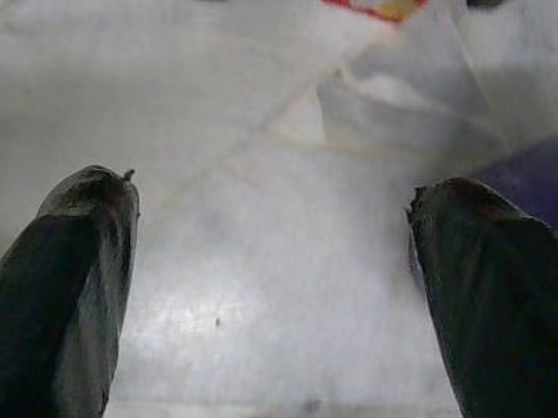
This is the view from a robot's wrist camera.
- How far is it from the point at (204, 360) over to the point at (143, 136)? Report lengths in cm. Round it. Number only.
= 26
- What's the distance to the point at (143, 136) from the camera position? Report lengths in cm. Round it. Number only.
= 61
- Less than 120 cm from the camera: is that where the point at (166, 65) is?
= yes
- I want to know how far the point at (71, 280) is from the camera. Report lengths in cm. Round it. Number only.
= 6
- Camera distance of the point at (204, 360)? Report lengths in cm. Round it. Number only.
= 62
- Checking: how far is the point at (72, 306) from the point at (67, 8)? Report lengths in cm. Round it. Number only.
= 61
